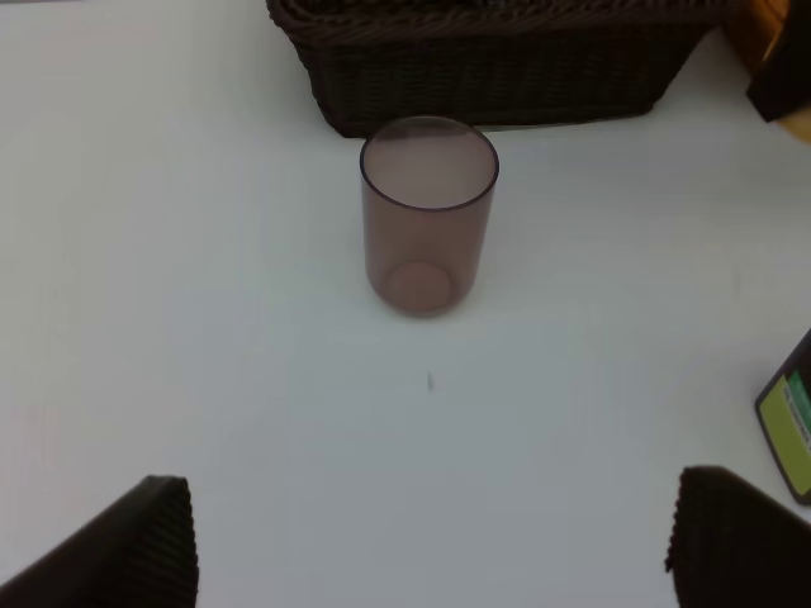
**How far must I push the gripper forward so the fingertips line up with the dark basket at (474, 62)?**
About 39.4 cm

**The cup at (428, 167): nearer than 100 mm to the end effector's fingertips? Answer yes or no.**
No

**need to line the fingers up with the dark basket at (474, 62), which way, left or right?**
Right

